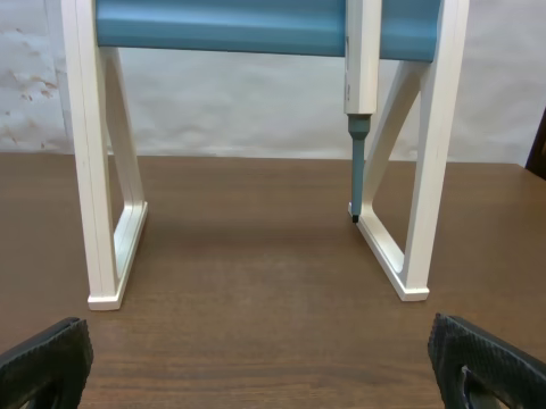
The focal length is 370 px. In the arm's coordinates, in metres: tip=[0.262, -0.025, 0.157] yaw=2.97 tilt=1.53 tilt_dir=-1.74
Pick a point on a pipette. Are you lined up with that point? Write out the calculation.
Pipette: at (357, 114)
Spot straight below the gripper: below the picture
Offset right in the picture ~ 0.067 m
Offset up in the picture ~ 0.205 m
Picture right, in the arm's axes = (cos(yaw), sin(yaw)) = (cos(2.97), sin(2.97)) = (-0.985, 0.171)
Picture up, in the arm's axes = (-sin(yaw), cos(yaw)) = (-0.171, -0.985)
Move = offset right * picture right + offset up * picture up = 0.067 * (-0.985, 0.171) + 0.205 * (-0.171, -0.985) = (-0.101, -0.190) m
Goal = tip + move = (0.262, -0.025) + (-0.101, -0.190) = (0.161, -0.215) m
Distance to move = sqrt((-0.101)**2 + (-0.190)**2) = 0.215 m
Lined up (within 0.02 m)? 0.215 >= 0.02, so no
